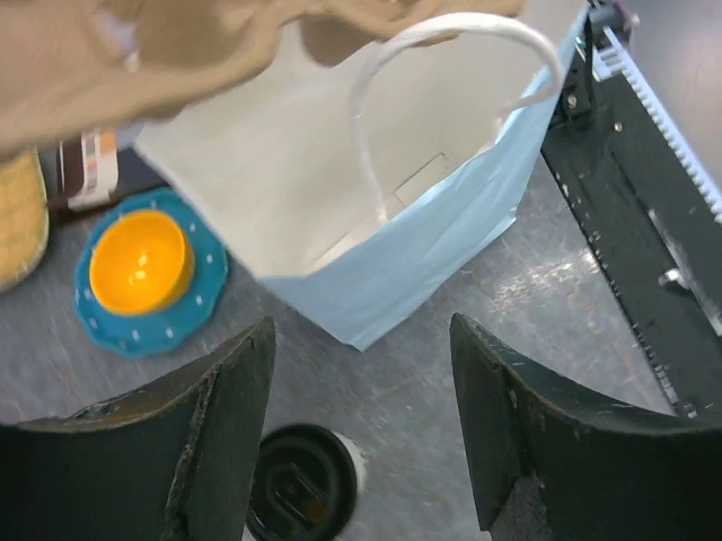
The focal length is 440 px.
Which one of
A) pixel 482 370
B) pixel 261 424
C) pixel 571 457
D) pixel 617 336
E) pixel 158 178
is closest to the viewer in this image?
pixel 571 457

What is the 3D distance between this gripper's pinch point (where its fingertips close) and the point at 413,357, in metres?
0.300

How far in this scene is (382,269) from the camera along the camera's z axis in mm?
249

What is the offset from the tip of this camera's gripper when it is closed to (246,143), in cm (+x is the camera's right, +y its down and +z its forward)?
(-7.8, -10.3, 14.0)

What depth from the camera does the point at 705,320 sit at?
0.392m

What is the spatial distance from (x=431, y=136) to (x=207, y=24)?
0.362 m

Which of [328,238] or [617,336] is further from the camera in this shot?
[328,238]

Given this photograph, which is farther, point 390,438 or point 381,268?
point 390,438

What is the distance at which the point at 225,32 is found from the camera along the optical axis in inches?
4.21

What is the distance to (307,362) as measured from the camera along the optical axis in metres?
0.459

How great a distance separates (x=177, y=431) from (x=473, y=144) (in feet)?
1.320

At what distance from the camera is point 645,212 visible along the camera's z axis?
1.408ft

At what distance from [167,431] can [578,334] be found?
1.362ft

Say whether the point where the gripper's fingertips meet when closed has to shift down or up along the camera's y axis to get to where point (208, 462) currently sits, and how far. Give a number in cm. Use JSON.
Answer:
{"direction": "down", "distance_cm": 1.9}

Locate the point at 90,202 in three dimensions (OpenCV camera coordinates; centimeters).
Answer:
(-35.0, -8.9, 55.5)

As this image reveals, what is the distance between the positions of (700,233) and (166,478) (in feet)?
1.615

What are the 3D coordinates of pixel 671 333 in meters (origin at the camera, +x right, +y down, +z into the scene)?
(0.275, 0.055, 0.395)

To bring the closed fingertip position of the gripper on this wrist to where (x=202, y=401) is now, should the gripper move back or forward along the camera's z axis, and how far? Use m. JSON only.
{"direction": "back", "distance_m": 0.066}

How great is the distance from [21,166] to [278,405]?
493mm

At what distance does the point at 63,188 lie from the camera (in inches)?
23.41

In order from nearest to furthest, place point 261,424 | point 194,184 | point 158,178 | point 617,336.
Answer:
1. point 261,424
2. point 194,184
3. point 617,336
4. point 158,178

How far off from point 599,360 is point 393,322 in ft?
0.630

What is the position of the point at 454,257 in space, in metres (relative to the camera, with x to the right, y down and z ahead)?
(0.071, -0.012, 0.362)

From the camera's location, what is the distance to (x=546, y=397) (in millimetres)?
82

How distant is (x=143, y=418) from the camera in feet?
0.224

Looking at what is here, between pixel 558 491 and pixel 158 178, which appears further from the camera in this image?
pixel 158 178

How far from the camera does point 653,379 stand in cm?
38.9
